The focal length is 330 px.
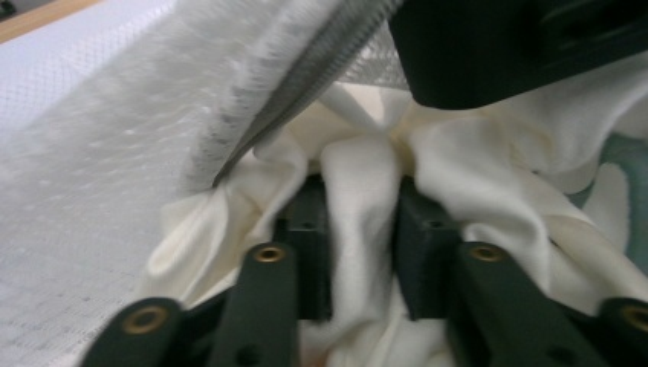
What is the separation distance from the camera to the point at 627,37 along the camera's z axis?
5.9 cm

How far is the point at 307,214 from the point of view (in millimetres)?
82

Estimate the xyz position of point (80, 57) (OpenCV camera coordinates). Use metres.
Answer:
(-0.186, -0.097, 0.251)

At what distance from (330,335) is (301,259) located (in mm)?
20

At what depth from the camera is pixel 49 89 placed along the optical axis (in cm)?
23.1

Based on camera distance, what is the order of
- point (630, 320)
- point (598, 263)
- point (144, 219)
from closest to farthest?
point (630, 320) → point (598, 263) → point (144, 219)

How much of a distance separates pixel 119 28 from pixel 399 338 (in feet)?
1.04

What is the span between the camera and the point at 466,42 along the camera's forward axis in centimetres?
7.7

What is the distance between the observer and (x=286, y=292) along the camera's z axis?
0.06 metres

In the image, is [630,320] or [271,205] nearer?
[630,320]

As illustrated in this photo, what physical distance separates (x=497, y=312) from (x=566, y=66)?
4.9 cm

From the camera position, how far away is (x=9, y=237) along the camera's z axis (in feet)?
0.54

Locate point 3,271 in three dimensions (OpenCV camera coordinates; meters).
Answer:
(-0.151, 0.041, 0.155)

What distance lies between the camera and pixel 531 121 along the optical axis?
93 millimetres

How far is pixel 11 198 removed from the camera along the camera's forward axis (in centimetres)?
17.9

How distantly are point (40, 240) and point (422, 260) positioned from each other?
0.19 m

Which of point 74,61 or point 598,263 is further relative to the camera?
point 74,61
